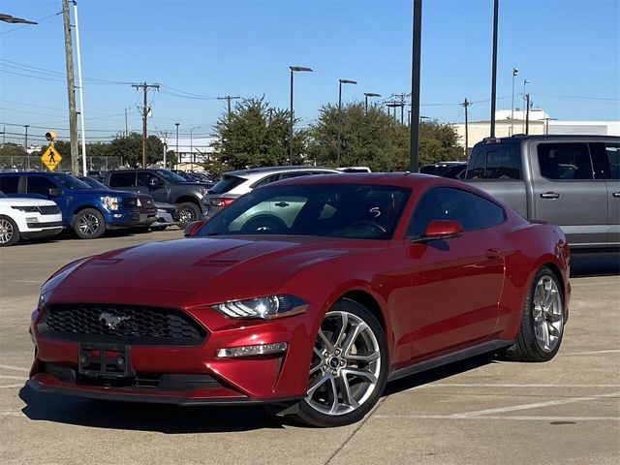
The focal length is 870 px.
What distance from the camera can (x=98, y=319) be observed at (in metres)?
4.92

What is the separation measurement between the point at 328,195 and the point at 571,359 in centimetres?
258

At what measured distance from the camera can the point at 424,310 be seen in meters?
5.69

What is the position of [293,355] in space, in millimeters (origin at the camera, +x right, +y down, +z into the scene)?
(-92, 668, 4746)

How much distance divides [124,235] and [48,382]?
1835 cm

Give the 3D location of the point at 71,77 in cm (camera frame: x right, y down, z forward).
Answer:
(-945, -615, 3447)

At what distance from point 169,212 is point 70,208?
317 cm

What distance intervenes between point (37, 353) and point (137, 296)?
87cm

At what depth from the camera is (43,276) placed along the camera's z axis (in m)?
13.4

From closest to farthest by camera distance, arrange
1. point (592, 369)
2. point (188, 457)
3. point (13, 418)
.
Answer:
point (188, 457), point (13, 418), point (592, 369)

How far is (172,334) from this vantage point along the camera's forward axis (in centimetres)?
472

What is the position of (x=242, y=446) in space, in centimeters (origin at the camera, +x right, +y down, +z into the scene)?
(-37, 119, 483)

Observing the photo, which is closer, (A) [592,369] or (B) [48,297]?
(B) [48,297]

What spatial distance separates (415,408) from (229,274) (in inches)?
64.5

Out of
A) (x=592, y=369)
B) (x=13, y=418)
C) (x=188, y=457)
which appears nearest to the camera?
(x=188, y=457)

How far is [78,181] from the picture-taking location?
2261 centimetres

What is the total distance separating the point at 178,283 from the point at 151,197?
62.8 ft

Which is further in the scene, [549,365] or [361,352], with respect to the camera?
[549,365]

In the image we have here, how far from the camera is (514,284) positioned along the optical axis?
662 cm

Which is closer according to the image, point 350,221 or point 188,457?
point 188,457

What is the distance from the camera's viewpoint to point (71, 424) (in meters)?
5.36

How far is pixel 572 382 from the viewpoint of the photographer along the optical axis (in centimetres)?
641

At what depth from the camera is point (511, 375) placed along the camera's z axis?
21.8ft
